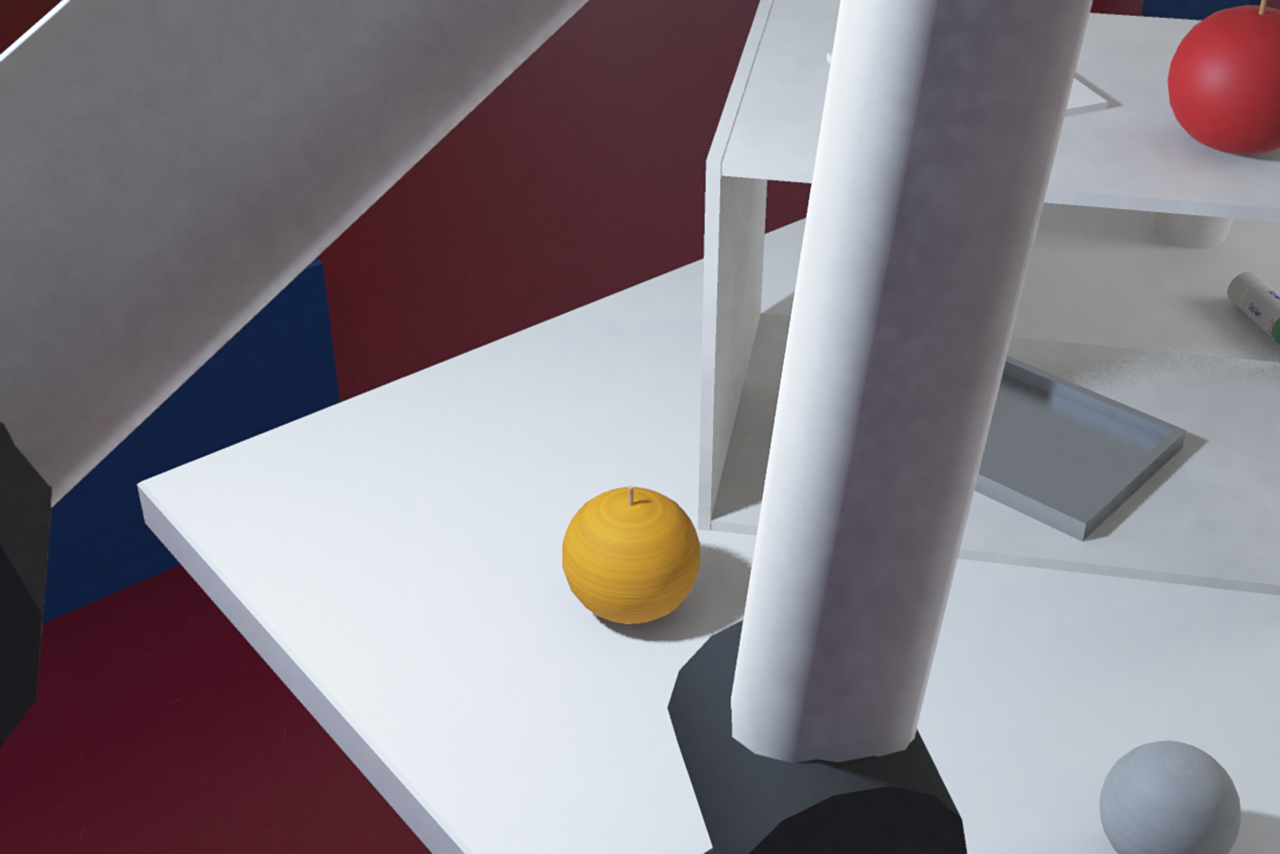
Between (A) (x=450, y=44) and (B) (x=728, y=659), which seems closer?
(A) (x=450, y=44)

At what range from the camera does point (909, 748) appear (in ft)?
1.83

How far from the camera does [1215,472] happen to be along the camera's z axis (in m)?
0.91

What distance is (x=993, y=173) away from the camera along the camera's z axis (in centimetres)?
43.1

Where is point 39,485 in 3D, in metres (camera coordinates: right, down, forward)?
(-0.098, 0.010, 0.284)

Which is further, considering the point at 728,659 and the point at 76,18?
the point at 728,659

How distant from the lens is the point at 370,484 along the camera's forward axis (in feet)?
3.00

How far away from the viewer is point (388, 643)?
0.81 metres

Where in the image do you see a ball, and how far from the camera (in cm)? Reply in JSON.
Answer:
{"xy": [1169, 802], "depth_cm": 66.9}

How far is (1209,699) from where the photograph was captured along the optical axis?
0.78m

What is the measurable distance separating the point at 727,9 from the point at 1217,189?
10.585ft

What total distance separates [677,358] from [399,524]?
8.34 inches

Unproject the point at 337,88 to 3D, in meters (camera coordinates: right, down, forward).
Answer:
(-0.050, -0.056, 0.287)

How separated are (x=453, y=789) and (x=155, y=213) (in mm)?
498

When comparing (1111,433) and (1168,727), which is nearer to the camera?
(1168,727)

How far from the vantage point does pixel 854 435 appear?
0.48 meters

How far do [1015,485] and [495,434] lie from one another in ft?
0.92

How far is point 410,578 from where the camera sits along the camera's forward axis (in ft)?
2.79
